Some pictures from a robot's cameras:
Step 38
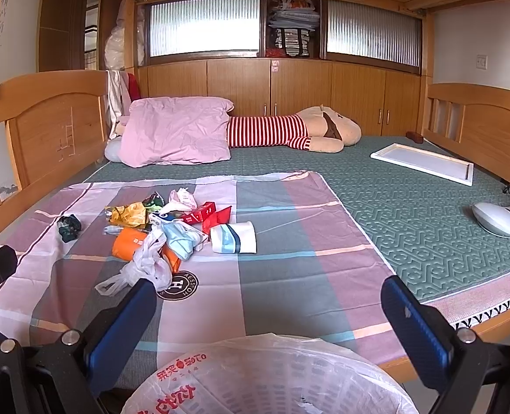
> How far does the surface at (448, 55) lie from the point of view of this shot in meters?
Around 1.166 meters.
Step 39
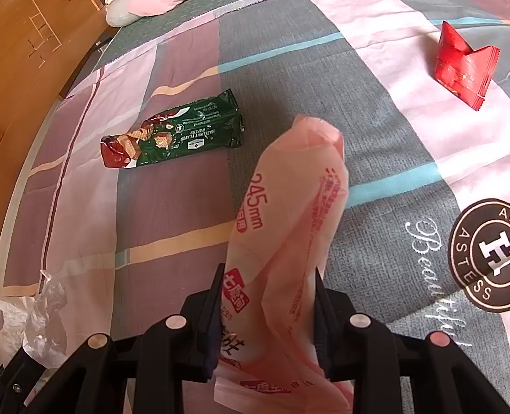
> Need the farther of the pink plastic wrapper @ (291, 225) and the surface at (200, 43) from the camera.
The surface at (200, 43).
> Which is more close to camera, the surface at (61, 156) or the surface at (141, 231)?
The surface at (141, 231).
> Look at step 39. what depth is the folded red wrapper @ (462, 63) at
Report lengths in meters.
Around 0.160 meters.
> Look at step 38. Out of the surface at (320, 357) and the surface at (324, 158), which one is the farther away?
The surface at (324, 158).
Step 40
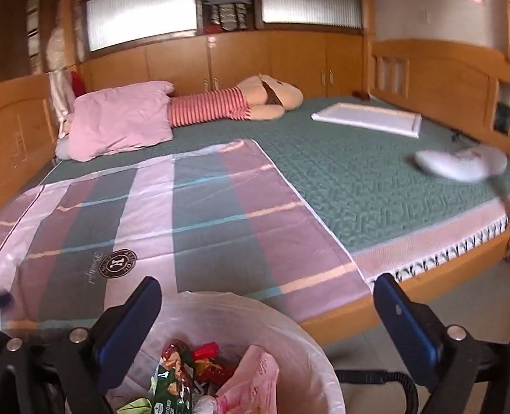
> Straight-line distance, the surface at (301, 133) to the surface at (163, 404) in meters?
Around 0.986 meters.
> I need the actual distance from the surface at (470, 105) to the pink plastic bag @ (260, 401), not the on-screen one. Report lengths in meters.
Around 1.334 meters.
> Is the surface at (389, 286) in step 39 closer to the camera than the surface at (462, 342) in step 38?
No.
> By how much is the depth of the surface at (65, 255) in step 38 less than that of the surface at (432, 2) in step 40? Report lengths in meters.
0.377 meters.
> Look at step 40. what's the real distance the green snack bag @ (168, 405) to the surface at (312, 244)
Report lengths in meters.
Around 0.348 meters.
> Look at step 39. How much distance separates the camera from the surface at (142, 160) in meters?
Around 0.240 meters.
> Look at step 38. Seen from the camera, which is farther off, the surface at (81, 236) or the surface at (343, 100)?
The surface at (343, 100).
